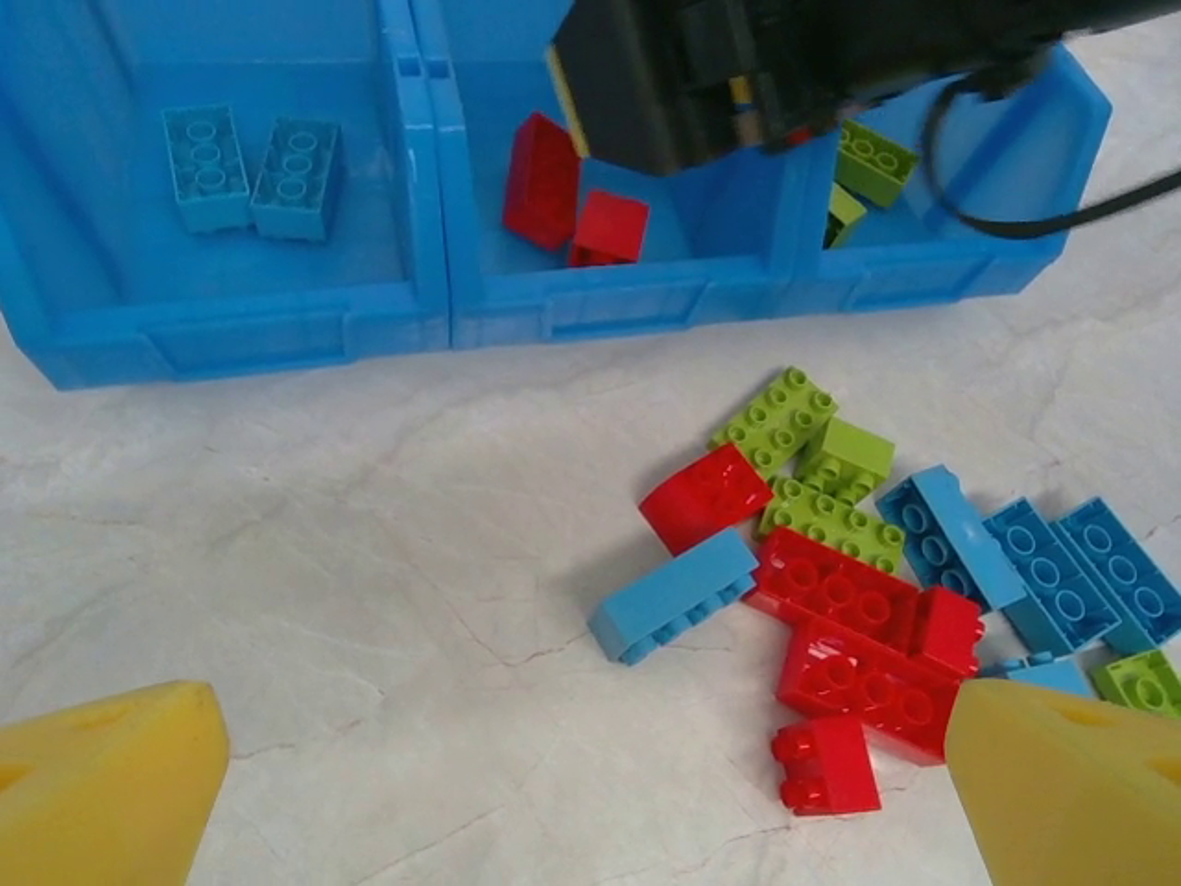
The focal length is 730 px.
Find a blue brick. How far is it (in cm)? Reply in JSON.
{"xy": [654, 610], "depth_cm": 26.8}
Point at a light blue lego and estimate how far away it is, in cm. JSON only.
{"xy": [1063, 613], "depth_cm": 30.4}
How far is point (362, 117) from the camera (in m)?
0.398
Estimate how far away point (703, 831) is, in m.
0.264
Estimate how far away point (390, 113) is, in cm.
31.1
